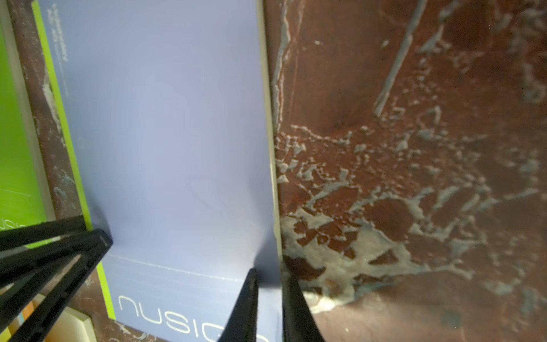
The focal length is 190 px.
How long is a straight line from the fingertips to the notebook located at 158,74?
10.7 cm

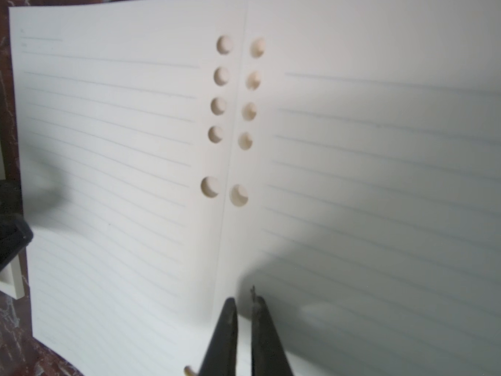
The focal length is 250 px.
How long is a straight line from the fingertips to the lined page located at 414,232?
6.4 cm

